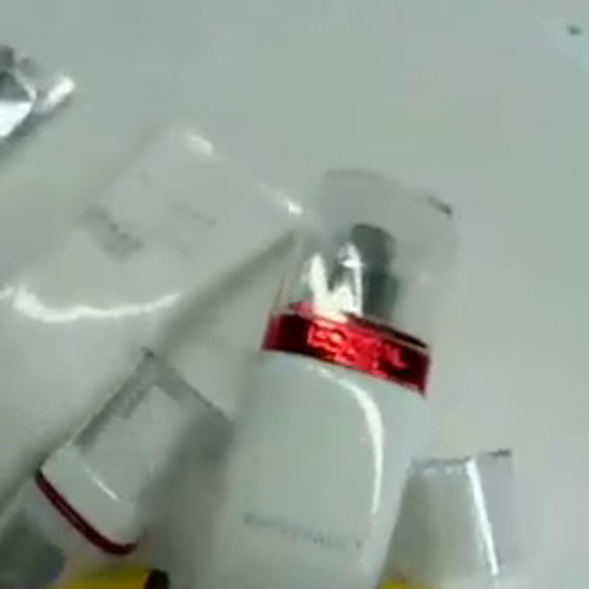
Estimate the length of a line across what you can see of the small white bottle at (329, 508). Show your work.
Physical size ≈ 3.6 cm
Edge pixels: (226, 474), (393, 530)
Size in the image = √((393 − 226)² + (530 − 474)²) = 176 px
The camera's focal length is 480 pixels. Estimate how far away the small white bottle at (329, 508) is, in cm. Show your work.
Distance = focal length × physical size ÷ size in the image = 480 × 3.6 ÷ 176 = 9.8 cm
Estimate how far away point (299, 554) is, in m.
0.09
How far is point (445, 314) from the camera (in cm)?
13.9
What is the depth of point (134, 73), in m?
0.16
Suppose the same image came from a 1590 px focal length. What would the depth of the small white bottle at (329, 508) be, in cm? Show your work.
Distance = focal length × physical size ÷ size in the image = 1590 × 3.6 ÷ 176 = 32.5 cm
